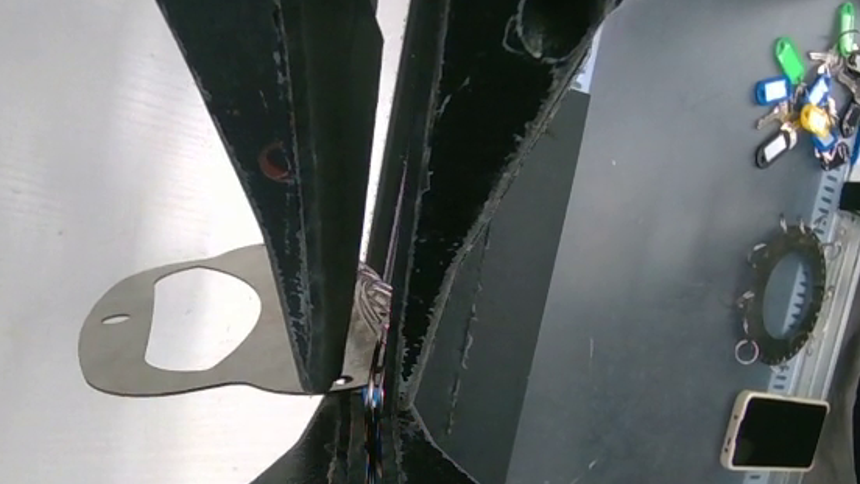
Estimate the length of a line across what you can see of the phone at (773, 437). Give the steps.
Real span ~ 7.9 cm
Edges: (769, 469), (780, 396)
Span in the image = sqrt((780 - 769)**2 + (469 - 396)**2) = 74 px
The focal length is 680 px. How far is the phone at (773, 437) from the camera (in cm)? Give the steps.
Distance = focal length * real span / span in the image = 680 * 7.9 / 74 = 72.6 cm
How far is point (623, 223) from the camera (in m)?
0.54
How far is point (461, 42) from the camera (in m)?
0.07
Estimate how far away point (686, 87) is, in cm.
54.4
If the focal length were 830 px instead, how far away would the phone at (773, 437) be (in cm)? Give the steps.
Distance = focal length * real span / span in the image = 830 * 7.9 / 74 = 88.6 cm
